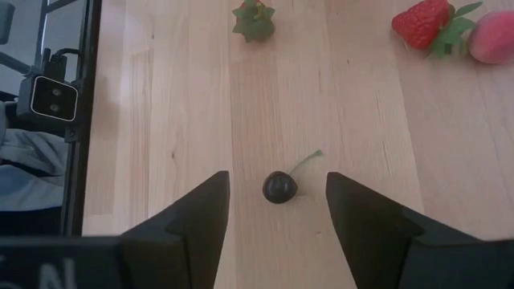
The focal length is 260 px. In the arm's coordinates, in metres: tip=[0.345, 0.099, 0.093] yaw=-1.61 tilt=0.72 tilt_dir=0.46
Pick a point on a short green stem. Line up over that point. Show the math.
Short green stem: pixel (306, 160)
Going straight down, the gripper lands at: (319, 199)
Gap right in the image ~ -0.008 m
Gap up in the image ~ 0.031 m
Image right, in the arm's axes = (cos(yaw), sin(yaw)) = (cos(-1.61), sin(-1.61)) = (-0.039, -0.999)
Image up, in the arm's axes = (-sin(yaw), cos(yaw)) = (0.999, -0.039)
Move = gap right * image right + gap up * image up = -0.008 * (-0.039, -0.999) + 0.031 * (0.999, -0.039) = (0.031, 0.007) m
Target = tip + move = (0.345, 0.099) + (0.031, 0.007) = (0.376, 0.106) m
Length of the move = sqrt(0.031**2 + 0.007**2) = 0.032 m
Already lined up (within 0.02 m)? 0.032 >= 0.02, so no
